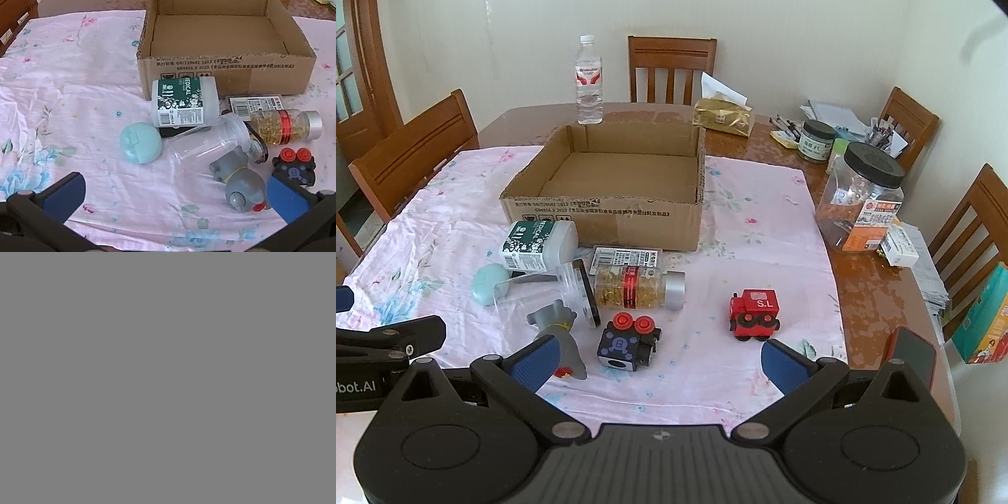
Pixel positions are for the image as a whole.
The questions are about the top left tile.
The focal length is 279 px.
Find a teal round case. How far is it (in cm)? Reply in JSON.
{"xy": [140, 143], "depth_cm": 33.3}
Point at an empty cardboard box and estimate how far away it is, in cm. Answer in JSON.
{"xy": [225, 78], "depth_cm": 38.0}
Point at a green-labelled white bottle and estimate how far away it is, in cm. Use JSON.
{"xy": [185, 101], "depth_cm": 33.7}
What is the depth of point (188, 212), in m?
0.29
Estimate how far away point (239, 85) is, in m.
0.39
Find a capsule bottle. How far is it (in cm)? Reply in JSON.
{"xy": [284, 127], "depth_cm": 32.1}
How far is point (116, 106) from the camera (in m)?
0.40
